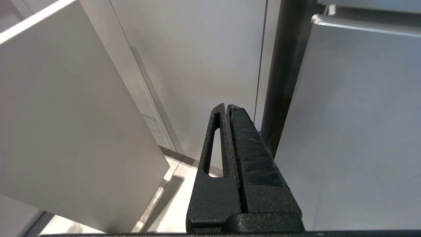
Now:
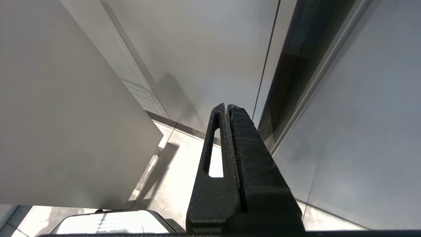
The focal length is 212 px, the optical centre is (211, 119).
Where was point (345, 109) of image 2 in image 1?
[314, 121]
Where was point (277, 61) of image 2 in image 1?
[266, 92]
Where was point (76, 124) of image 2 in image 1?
[100, 145]
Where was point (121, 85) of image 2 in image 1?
[139, 115]
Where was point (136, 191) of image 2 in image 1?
[140, 223]
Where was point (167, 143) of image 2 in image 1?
[173, 175]
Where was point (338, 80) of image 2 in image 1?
[303, 97]
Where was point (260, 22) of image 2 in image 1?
[250, 63]
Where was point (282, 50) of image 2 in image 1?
[268, 84]
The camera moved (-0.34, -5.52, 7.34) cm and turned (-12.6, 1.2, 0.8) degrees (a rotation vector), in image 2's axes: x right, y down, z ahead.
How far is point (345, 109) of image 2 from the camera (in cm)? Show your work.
In image 1: (314, 121)
Lens distortion: small
Corrected for the turn = (314, 121) rotated by (12.6, -1.2, -0.8) degrees = (311, 72)
Shift in y = 72 - 109 = -37 px
Pixels from centre = 72 - 119 = -47 px
Depth = (focal length * move down - pixels from centre * move ahead) / shift = (212 * (-5.52) - (-47) * 7.34) / (-37) = (-1170.24 - (-344.98)) / (-37) = -825.26 / (-37) = 22.3 cm
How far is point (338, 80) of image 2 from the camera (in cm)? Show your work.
In image 1: (303, 97)
Lens distortion: small
Corrected for the turn = (303, 97) rotated by (12.6, -1.2, -0.8) degrees = (301, 47)
Shift in x = 301 - 338 = -37 px
Pixels from centre = 301 - 211 = 90 px
Depth = (focal length * move right - pixels from centre * move ahead) / shift = (212 * (-0.34) - 90 * 7.34) / (-37) = (-72.08 - 660.6) / (-37) = -732.68 / (-37) = 19.8 cm
